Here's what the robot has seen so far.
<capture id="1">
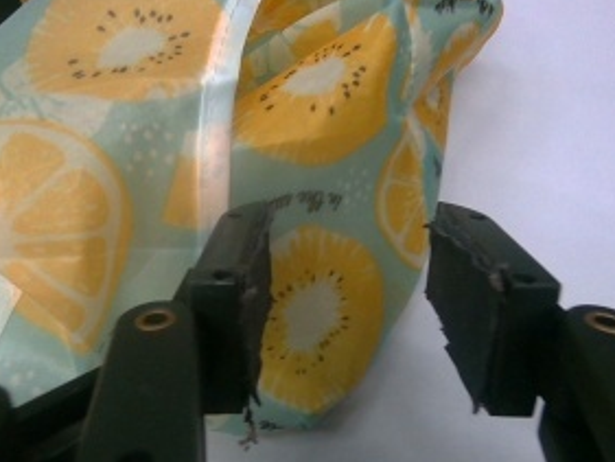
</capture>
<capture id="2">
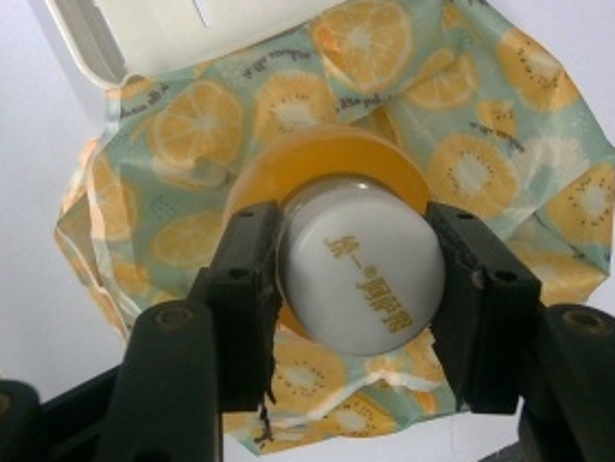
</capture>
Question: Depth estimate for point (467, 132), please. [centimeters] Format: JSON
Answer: {"value_cm": 25.0}

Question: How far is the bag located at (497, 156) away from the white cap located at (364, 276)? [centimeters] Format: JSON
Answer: {"value_cm": 18.5}

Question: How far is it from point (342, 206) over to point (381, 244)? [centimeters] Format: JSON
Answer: {"value_cm": 1.0}

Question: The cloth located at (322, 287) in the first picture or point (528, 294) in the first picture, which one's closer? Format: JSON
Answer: {"value": "point (528, 294) in the first picture"}

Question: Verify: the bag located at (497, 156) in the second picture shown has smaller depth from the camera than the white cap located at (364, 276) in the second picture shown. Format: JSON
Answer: {"value": false}

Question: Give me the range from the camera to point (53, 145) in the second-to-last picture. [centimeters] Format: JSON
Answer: {"value_cm": 9.0}

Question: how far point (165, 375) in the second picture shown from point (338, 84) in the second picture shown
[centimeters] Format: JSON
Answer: {"value_cm": 20.4}

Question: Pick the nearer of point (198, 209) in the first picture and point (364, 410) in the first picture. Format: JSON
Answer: {"value": "point (198, 209) in the first picture"}

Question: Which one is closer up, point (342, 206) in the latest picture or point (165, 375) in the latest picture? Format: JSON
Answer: {"value": "point (165, 375) in the latest picture"}

